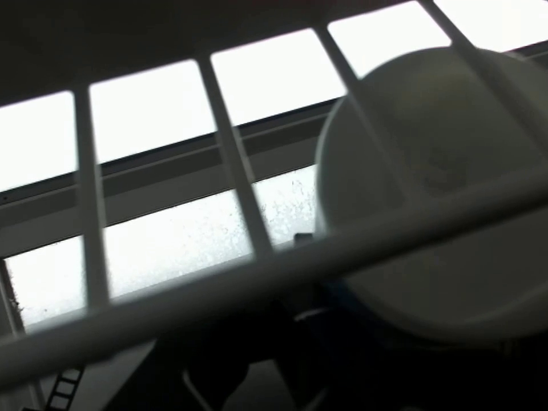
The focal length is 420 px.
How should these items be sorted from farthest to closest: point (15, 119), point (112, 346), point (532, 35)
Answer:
point (532, 35) > point (15, 119) > point (112, 346)

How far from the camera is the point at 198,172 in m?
0.494

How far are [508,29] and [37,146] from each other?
1.832 feet

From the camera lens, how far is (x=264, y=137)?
0.482 metres

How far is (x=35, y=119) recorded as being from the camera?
1.432 ft

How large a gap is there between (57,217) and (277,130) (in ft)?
0.872

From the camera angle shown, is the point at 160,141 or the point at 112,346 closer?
the point at 112,346

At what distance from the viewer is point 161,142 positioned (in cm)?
47.7

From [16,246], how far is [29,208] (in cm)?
5.0

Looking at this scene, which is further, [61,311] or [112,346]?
[61,311]

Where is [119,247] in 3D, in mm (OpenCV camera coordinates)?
(-180, 49, 505)

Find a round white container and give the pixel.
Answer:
(478, 273)

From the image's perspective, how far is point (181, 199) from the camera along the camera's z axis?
49.9 centimetres

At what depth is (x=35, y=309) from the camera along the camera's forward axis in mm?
494

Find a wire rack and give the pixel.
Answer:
[193,302]

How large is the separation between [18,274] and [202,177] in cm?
23.5

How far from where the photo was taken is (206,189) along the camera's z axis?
499mm

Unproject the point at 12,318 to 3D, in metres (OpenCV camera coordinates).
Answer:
(-0.286, 0.125, 0.482)

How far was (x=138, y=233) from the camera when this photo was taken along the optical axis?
0.507 metres
